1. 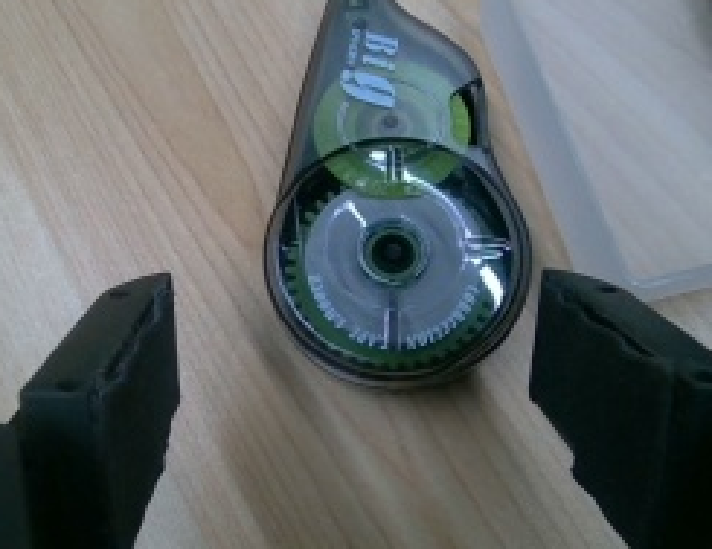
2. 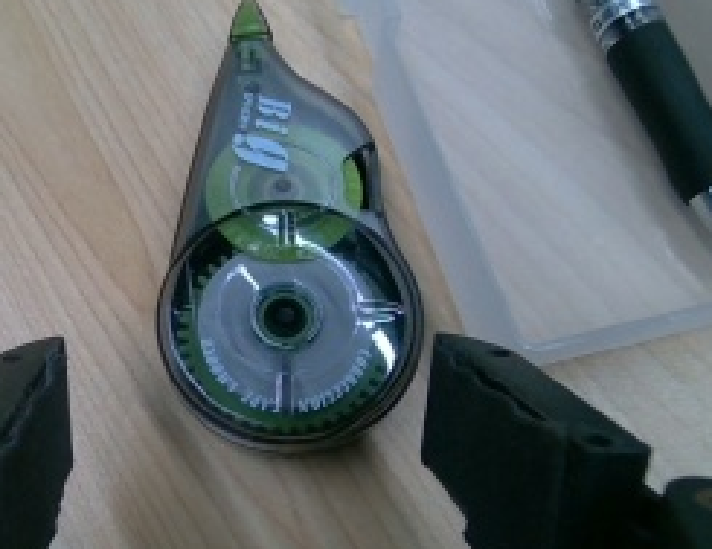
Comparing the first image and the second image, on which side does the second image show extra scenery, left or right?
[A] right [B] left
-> A
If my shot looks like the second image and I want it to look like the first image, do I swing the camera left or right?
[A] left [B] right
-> A
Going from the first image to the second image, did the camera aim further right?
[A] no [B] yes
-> B
